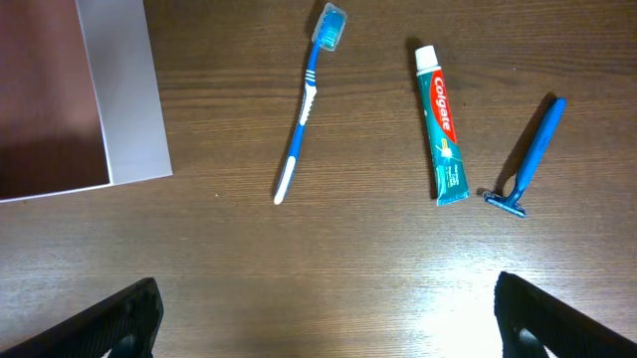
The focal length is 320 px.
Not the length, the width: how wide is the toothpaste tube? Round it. 2 centimeters
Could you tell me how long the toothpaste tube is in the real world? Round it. 14 centimeters
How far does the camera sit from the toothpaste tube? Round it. 29 centimeters
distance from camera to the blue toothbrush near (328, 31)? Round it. 29 centimeters
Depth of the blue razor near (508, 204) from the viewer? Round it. 30 centimeters
